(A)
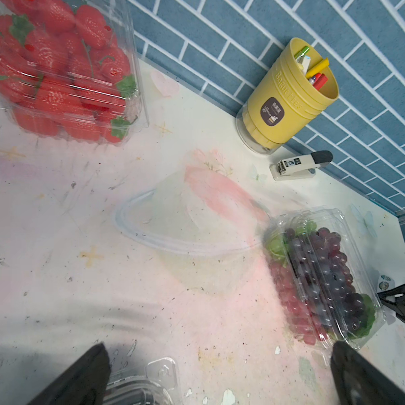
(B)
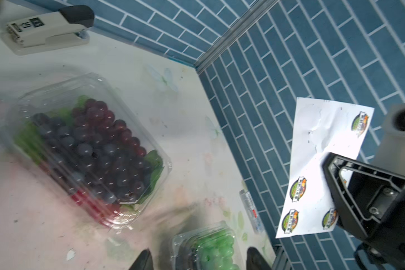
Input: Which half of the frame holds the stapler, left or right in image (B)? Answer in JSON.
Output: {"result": "left"}
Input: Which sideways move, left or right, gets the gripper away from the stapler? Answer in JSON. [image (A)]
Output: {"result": "left"}
